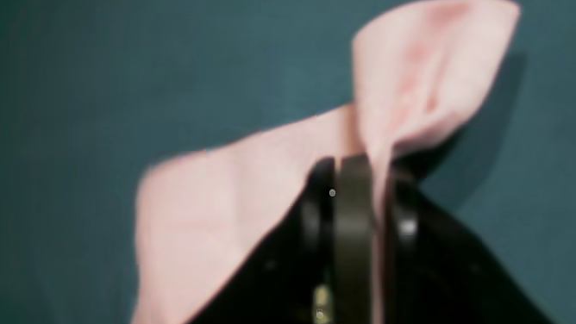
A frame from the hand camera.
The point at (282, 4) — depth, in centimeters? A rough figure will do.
Close to 17 centimeters.
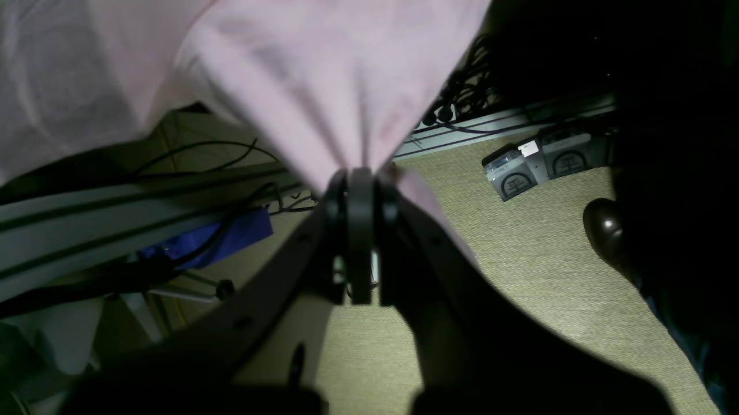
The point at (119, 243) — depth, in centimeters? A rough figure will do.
Close to 26 centimeters.
